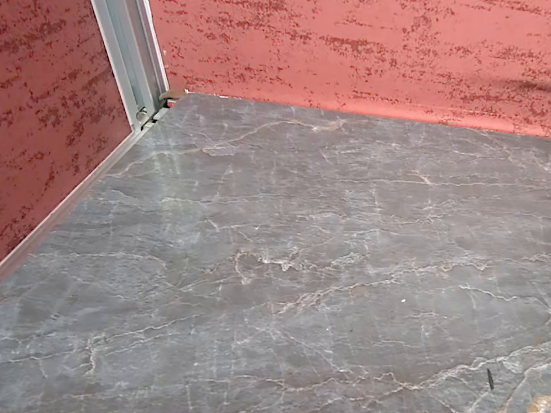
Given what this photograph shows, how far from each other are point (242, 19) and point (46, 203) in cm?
23.0

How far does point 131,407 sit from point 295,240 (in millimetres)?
131

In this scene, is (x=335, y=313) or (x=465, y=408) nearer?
(x=465, y=408)

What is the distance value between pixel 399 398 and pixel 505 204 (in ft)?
0.588

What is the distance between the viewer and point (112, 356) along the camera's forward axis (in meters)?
0.244

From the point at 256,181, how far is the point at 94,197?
0.371ft

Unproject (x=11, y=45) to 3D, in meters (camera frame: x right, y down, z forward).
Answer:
(-0.182, -0.105, 0.379)

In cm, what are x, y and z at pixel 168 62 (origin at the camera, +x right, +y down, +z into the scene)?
(-10.2, -13.6, 50.4)

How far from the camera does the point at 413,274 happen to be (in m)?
0.263

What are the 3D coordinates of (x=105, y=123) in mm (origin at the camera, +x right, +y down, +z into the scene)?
(-154, -71, 477)

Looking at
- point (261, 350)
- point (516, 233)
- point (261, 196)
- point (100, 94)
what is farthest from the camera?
point (100, 94)

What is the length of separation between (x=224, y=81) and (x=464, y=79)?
0.808 feet

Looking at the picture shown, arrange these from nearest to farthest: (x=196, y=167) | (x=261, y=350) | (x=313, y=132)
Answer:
(x=261, y=350) < (x=196, y=167) < (x=313, y=132)

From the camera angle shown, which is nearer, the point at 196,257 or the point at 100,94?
the point at 196,257

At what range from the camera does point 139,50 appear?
1.543ft

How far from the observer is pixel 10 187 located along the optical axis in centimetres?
38.7

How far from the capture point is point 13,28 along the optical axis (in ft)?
1.245

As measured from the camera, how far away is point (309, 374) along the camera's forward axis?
0.219 meters

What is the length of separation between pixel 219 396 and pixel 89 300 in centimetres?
10.2

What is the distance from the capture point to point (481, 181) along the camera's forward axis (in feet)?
1.086

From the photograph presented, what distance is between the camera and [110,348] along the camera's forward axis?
0.248 meters

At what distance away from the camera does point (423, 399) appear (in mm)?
199
